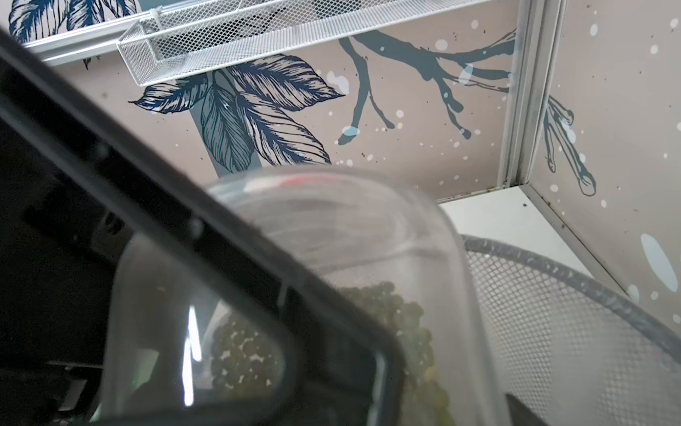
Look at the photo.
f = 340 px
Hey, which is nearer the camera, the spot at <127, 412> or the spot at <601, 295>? the spot at <127, 412>
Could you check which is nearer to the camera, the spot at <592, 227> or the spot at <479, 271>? the spot at <479, 271>
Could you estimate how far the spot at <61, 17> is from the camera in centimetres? approx. 44.6 centimeters
